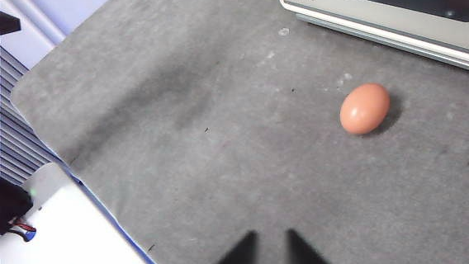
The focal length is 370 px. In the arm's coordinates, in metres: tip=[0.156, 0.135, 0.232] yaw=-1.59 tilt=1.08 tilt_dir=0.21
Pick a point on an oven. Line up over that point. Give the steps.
Oven: pixel (371, 16)
Spot straight below the gripper: below the picture
Error right in the picture ≈ 0.056 m
Error up in the picture ≈ 0.318 m
Picture right, in the arm's axes = (cos(yaw), sin(yaw)) = (cos(-1.59), sin(-1.59)) = (-0.019, -1.000)
Picture up, in the arm's axes = (-sin(yaw), cos(yaw)) = (1.000, -0.019)
Move = error right × picture right + error up × picture up = 0.056 × (-0.019, -1.000) + 0.318 × (1.000, -0.019) = (0.317, -0.062) m
Goal = tip + move = (0.156, 0.135) + (0.317, -0.062) = (0.473, 0.073) m
Length of the move = √(0.317² + (-0.062)²) = 0.323 m
Lined up already (within 0.02 m)? 0.323 ≥ 0.02, so no
